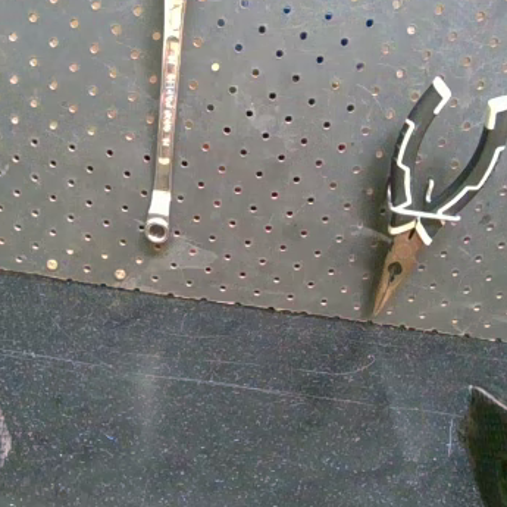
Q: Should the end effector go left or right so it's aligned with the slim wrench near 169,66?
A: Left.
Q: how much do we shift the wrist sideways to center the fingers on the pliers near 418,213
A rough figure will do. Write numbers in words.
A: Right by one hundred nine millimetres.
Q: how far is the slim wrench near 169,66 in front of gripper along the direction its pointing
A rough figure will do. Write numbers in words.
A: Two hundred forty-one millimetres.
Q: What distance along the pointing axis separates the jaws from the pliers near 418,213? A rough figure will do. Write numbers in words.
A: Two hundred fifteen millimetres.
